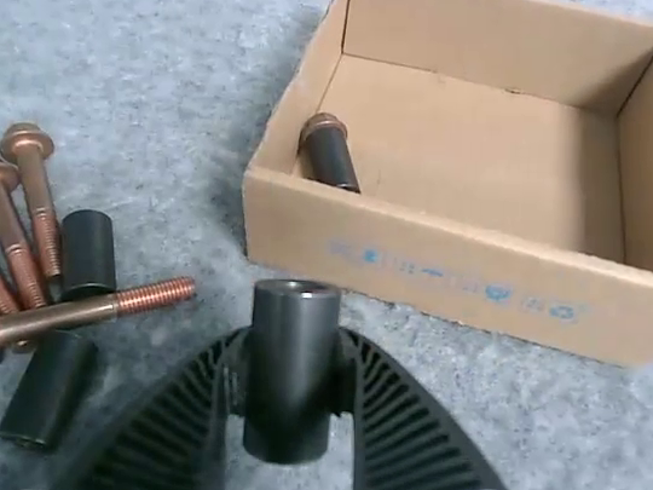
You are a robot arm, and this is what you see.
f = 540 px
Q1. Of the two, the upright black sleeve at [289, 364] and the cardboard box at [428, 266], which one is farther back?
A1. The cardboard box

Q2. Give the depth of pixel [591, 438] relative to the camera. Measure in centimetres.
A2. Around 18.0 centimetres

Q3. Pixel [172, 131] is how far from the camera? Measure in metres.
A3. Around 0.244 metres

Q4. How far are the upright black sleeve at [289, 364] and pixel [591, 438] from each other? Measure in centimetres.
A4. Around 12.1 centimetres

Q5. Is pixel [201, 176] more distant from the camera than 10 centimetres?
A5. Yes

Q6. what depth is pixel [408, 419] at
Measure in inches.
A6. Around 3.8 inches

